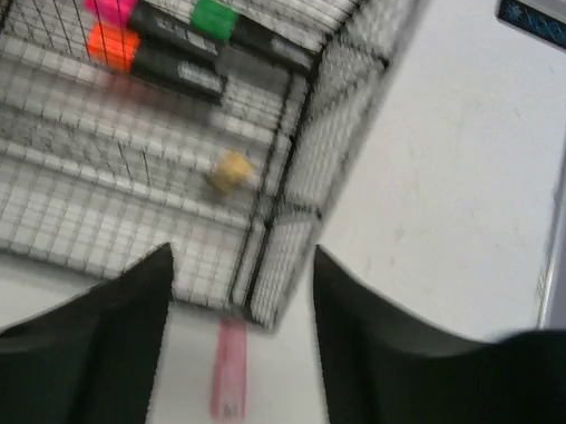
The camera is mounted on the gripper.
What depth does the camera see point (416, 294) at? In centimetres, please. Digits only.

41.6

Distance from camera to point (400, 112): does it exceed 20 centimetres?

yes

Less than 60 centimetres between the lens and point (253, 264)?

yes

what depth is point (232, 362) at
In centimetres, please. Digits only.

35.7

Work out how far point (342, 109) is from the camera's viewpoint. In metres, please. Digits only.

0.290

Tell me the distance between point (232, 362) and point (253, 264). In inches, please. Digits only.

3.2

